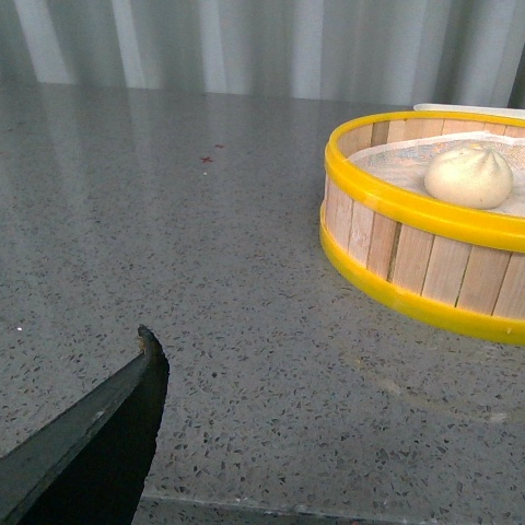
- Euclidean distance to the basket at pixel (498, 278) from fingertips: 13.3 cm.
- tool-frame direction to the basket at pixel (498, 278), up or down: Down.
